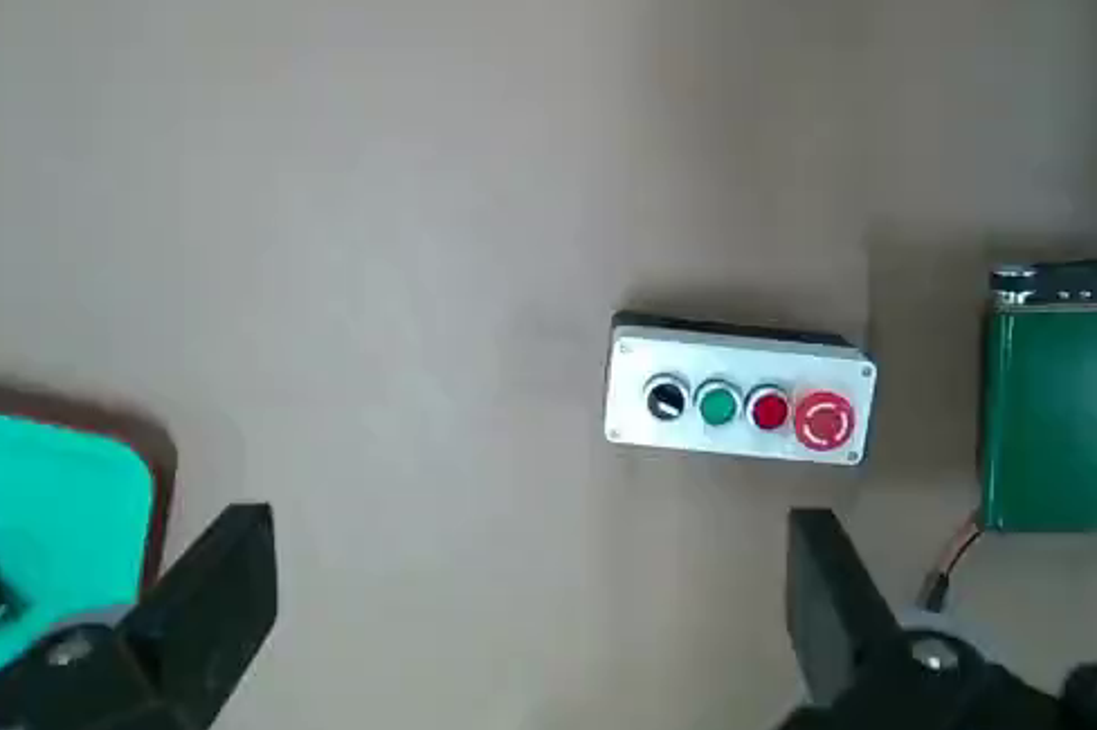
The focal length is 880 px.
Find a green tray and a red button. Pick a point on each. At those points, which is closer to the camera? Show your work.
Green tray: at (57, 502), depth ≈ 62.3 cm
Red button: at (821, 416), depth ≈ 54.5 cm
Depths: 54.5 < 62.3
Closer: red button
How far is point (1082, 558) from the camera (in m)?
0.654
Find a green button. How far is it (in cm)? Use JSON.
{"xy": [718, 400], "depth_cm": 55.3}
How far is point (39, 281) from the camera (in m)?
0.615
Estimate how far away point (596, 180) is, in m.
0.608
